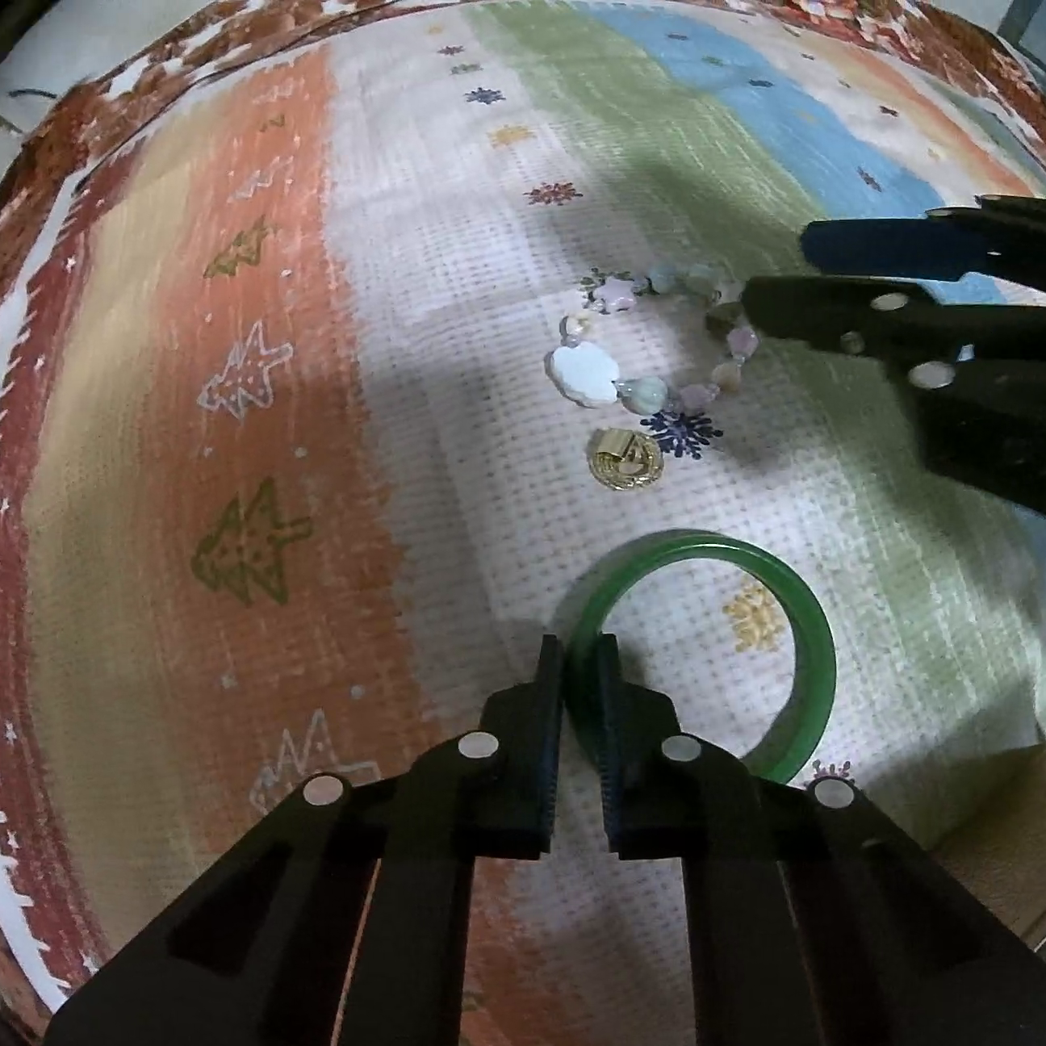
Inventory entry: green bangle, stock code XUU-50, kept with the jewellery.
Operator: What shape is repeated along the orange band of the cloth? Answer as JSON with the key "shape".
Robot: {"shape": "tree"}
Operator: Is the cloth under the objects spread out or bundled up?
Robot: Spread out
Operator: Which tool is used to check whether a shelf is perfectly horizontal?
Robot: A spirit level
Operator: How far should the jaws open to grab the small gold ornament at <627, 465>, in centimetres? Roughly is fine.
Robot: 2
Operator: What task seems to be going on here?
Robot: A gripper seems to be picking up a green bangle from a cloth-covered surface.
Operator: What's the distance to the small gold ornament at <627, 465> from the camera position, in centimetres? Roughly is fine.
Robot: 14
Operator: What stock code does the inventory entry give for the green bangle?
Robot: The stock code given for the green bangle is XUU-50.
